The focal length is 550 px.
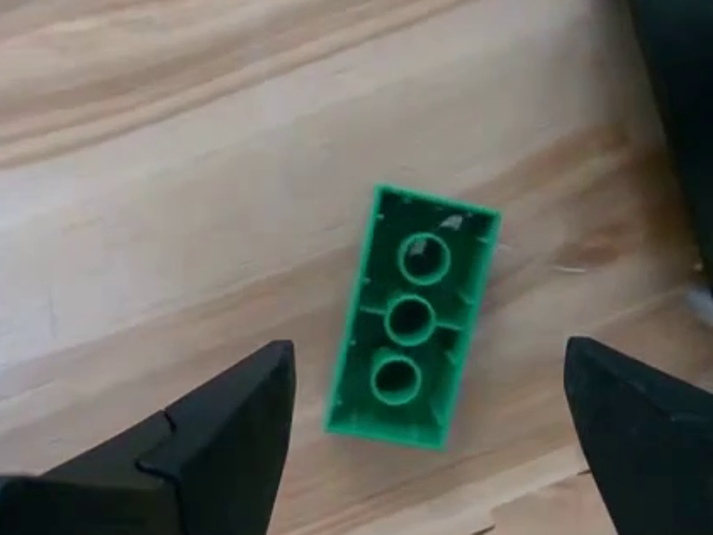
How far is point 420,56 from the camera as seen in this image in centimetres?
15.9

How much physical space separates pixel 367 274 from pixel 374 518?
85mm

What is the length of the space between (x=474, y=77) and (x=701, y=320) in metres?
0.11

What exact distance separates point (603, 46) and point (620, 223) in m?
0.05

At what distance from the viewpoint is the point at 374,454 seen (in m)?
0.17

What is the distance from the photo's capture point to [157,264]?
163 mm

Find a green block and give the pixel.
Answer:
[411, 318]

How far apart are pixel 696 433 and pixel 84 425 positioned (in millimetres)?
163

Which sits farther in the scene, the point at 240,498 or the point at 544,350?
the point at 544,350

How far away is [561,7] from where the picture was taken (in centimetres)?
15.9

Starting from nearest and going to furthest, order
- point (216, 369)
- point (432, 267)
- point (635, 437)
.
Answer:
point (635, 437) < point (432, 267) < point (216, 369)

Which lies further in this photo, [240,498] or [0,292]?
[0,292]

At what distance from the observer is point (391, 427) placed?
15.1cm

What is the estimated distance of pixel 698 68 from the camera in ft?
0.45

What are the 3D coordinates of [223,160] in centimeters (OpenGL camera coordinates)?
(-3.8, 3.1, -16.0)

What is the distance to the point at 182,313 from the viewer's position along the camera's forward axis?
0.542ft

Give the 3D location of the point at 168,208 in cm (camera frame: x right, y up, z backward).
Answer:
(-5.4, 1.7, -16.1)

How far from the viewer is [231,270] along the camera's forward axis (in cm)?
16.4
